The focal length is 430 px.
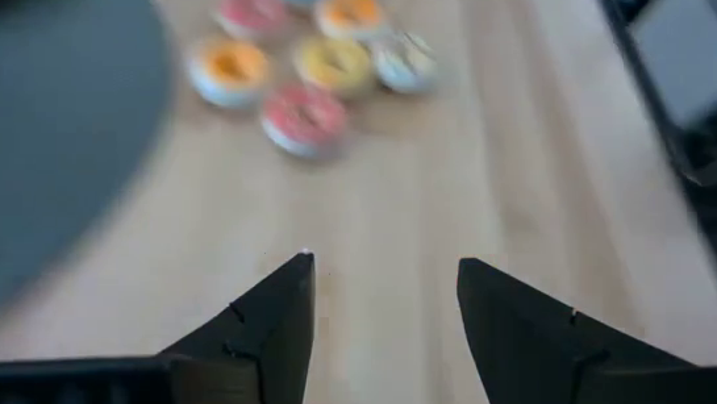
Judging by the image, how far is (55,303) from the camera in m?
0.19

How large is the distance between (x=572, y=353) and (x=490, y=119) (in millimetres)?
253

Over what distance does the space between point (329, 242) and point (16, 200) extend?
6.22 inches

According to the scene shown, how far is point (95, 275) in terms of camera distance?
0.20 metres

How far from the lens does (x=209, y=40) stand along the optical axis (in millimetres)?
289

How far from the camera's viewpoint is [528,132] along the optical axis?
29.6cm

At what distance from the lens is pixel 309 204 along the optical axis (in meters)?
0.24

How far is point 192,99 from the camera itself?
0.856ft

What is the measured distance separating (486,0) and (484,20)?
0.03 meters

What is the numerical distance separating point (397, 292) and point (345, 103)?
0.425 ft

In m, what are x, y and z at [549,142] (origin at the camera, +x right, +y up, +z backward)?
(0.131, 0.041, -0.294)

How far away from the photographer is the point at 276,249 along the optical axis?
0.22m

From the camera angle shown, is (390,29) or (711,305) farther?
(390,29)

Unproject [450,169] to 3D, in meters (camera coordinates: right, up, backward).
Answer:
(0.057, 0.021, -0.267)

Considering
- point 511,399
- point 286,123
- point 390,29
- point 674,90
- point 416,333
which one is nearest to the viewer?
point 511,399

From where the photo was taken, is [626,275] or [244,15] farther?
[244,15]

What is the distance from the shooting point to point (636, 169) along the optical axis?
0.966 feet

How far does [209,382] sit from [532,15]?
410 mm

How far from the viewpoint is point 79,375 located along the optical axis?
34 millimetres

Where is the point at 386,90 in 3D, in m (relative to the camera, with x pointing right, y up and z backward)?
(0.019, 0.077, -0.292)

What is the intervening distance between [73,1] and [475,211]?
300 millimetres

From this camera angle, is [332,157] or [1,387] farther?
[332,157]

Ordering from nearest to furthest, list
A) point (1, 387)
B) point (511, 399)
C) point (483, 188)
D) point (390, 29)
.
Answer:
1. point (1, 387)
2. point (511, 399)
3. point (483, 188)
4. point (390, 29)
